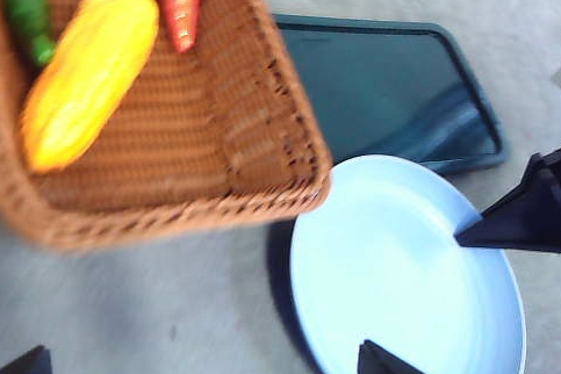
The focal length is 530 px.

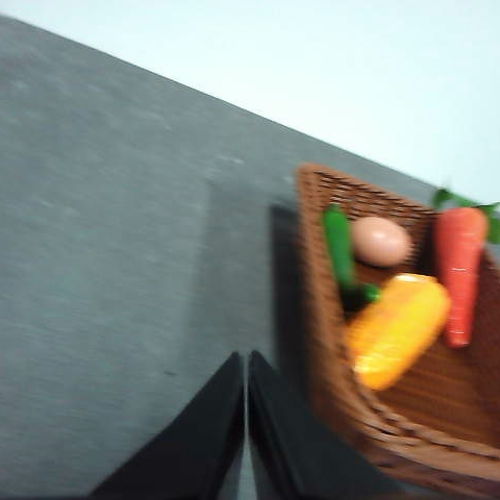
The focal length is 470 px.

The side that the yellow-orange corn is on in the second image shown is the right.
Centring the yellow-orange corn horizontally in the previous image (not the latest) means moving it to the right.
